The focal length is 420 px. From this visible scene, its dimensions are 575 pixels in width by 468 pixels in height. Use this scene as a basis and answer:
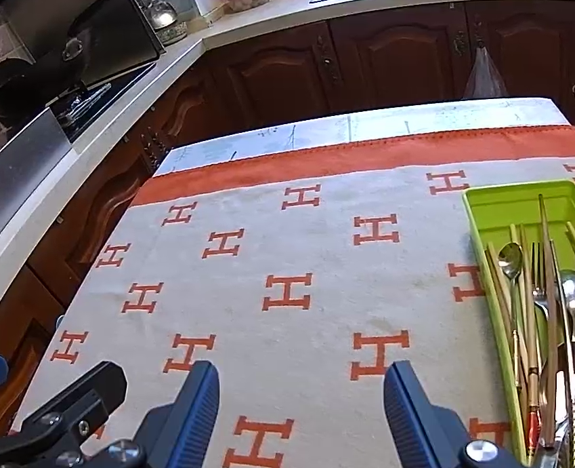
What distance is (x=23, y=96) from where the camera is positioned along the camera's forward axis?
74.7 centimetres

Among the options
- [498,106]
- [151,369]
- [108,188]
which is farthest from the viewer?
[108,188]

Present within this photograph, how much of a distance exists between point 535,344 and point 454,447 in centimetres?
22.8

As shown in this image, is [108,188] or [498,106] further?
[108,188]

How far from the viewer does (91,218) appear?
64.7cm

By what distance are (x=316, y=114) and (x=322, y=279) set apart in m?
0.87

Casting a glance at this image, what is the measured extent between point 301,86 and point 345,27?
21.4cm

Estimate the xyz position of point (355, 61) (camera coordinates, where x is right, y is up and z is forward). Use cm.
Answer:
(18.1, 46.8, 104.2)

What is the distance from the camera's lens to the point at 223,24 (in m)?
1.14

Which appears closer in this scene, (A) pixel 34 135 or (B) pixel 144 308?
(B) pixel 144 308

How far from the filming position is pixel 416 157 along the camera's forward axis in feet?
1.62

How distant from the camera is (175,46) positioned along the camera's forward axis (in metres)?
1.10

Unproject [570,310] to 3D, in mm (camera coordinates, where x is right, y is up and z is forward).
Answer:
(218, -55, 261)

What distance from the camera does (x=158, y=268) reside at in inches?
18.86

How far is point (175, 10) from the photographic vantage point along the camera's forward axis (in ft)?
3.79

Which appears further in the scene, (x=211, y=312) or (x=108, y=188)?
(x=108, y=188)

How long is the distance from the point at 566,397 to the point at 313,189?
36.7 cm

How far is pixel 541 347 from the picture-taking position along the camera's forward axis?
259mm

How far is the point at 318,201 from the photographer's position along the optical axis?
19.01 inches

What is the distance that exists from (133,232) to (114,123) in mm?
266

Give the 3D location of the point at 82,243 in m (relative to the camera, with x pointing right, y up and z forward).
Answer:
(-0.337, -0.012, 0.622)

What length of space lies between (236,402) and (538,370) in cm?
23.4

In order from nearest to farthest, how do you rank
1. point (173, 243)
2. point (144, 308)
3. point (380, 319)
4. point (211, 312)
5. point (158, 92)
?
point (380, 319), point (211, 312), point (144, 308), point (173, 243), point (158, 92)
